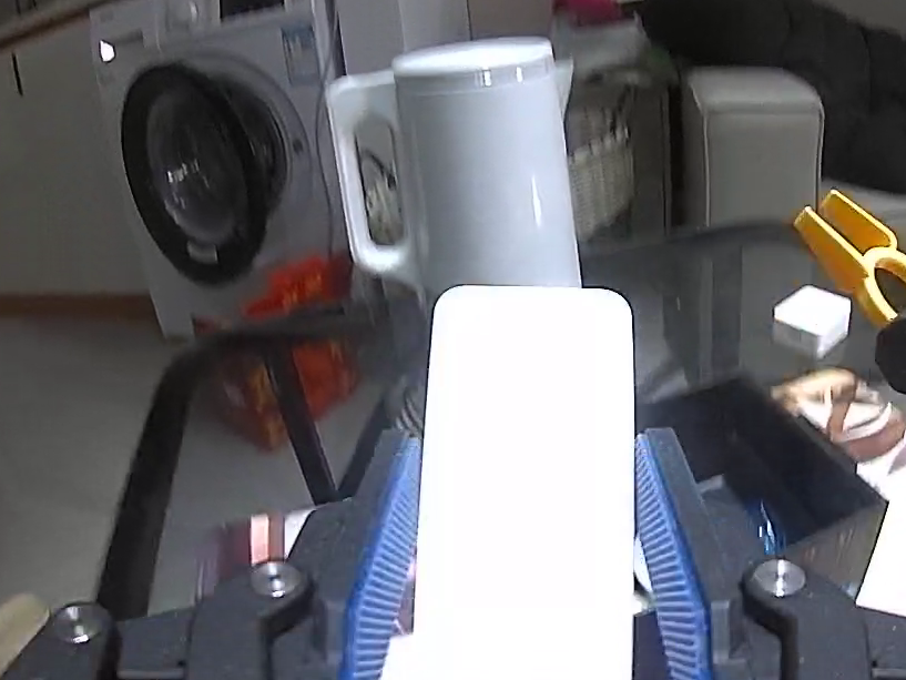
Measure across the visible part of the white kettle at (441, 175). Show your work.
True size ≈ 18.6 cm
Edges: (340, 189), (566, 158)
Size in pixels = √((566 − 340)² + (189 − 158)²) = 228 px
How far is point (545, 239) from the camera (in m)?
0.556
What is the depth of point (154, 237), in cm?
135.1
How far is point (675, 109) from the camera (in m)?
1.329
